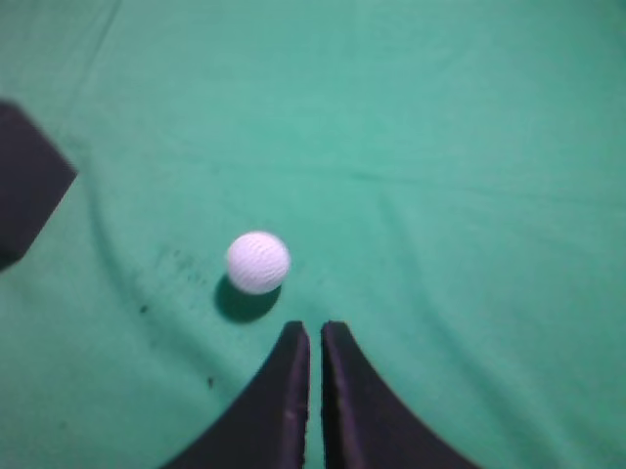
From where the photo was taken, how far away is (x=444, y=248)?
328 millimetres

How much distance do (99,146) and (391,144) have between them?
0.771 feet

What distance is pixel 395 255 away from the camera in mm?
327

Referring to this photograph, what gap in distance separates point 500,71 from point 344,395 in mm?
396

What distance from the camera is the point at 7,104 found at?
0.990 ft

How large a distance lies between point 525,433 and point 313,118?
10.46 inches

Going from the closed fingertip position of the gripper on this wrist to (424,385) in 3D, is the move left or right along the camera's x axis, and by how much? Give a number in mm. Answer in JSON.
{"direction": "right", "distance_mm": 65}

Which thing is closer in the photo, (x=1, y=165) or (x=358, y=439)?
(x=358, y=439)

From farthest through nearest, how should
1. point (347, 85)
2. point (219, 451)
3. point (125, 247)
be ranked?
point (347, 85), point (125, 247), point (219, 451)

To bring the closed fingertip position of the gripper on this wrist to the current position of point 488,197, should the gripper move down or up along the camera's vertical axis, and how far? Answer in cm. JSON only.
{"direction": "up", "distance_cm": 3.9}

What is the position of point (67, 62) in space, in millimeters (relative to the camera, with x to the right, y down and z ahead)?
(-229, -143, 448)

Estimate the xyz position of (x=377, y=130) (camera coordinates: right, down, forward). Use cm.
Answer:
(5.0, -6.9, 38.5)

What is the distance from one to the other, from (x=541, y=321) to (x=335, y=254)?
13.6 cm

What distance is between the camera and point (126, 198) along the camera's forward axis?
1.186 ft

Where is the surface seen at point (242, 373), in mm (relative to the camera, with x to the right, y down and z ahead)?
(-44, 95, 291)

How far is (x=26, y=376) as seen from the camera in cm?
29.6

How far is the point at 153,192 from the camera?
1.192ft

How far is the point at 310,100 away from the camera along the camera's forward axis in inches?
15.99

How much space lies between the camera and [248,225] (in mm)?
344

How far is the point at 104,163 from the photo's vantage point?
38.0 cm

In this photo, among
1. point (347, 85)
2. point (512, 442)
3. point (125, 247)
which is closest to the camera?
point (512, 442)

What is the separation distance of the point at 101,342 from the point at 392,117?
0.269m

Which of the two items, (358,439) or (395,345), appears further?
(395,345)

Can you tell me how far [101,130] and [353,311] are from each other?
0.846 ft

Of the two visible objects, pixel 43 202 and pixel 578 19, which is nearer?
pixel 43 202

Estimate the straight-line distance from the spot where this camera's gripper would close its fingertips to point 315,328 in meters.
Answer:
0.188

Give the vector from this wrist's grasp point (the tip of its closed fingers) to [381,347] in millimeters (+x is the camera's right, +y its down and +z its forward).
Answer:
(42, 55, 175)
